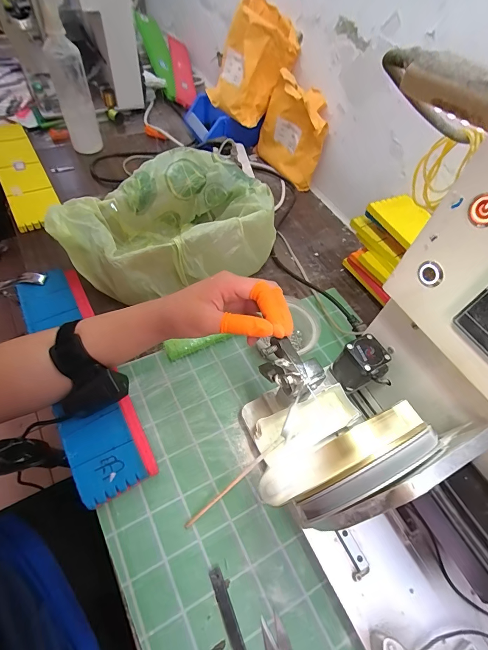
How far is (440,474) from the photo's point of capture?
200 millimetres

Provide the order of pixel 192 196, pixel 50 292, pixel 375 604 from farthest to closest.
pixel 192 196
pixel 50 292
pixel 375 604

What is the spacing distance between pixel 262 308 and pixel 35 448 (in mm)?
371

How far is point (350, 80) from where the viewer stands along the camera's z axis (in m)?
0.589

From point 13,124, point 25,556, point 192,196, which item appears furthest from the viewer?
point 13,124

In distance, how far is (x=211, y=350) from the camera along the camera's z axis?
1.574 feet

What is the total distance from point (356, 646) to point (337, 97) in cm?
81.7

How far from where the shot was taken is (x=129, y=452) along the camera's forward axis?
360 mm

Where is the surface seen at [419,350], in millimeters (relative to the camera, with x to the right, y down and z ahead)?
(195, 29, 358)

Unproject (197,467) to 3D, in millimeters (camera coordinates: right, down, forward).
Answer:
(-57, 175, 382)

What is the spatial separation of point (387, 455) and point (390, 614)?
0.224 metres

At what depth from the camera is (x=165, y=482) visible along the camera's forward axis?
1.206ft

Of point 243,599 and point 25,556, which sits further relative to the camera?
point 25,556

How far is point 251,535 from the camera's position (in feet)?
1.137

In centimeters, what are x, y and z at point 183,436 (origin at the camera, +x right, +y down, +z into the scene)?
(-7.8, 14.3, 40.0)

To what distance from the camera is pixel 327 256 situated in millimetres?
630

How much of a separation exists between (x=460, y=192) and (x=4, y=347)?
451mm

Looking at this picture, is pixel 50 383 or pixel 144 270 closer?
pixel 50 383

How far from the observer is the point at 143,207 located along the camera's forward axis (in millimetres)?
532

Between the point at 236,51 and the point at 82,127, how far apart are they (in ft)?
1.345

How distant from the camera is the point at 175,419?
0.412 m

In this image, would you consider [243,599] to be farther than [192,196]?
No

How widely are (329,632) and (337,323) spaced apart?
1.290ft
